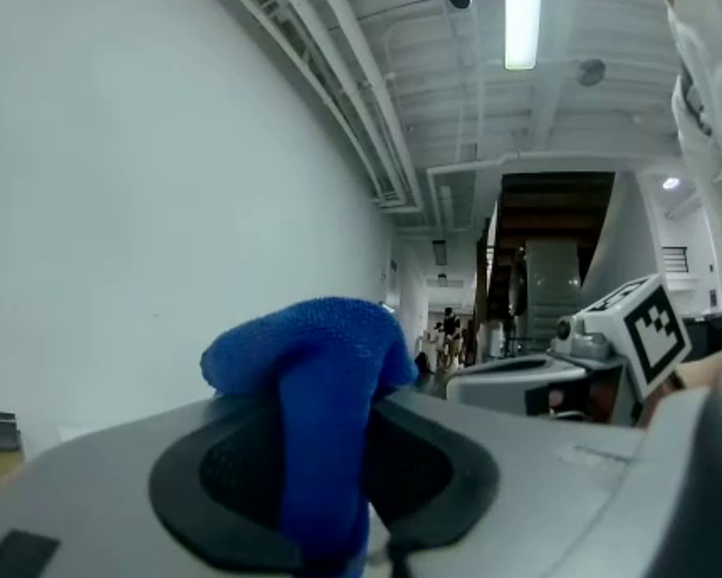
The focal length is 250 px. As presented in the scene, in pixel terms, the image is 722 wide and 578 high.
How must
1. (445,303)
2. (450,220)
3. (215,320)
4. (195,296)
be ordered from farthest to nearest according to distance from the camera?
(445,303), (450,220), (215,320), (195,296)

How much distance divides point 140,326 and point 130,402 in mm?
261

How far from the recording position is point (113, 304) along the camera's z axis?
0.54 m

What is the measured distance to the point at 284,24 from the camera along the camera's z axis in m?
0.95

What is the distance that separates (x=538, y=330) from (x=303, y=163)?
7.304ft

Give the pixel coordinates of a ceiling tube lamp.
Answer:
(521, 24)

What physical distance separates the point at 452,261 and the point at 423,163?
268.5 cm

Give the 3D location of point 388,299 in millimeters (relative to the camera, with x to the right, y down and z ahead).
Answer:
(388, 154, 3595)

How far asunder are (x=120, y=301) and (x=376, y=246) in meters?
2.65

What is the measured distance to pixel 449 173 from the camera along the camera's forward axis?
254.3 cm

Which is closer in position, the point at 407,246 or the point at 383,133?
the point at 383,133

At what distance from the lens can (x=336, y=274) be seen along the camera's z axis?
1.99 m

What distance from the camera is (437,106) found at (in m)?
1.80

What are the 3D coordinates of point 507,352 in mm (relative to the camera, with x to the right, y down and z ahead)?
(1663, 723, 2763)

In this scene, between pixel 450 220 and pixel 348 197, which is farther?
pixel 450 220

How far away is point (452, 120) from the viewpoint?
193.0 centimetres

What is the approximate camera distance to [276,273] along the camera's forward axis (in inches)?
50.88

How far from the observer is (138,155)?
1.791 ft
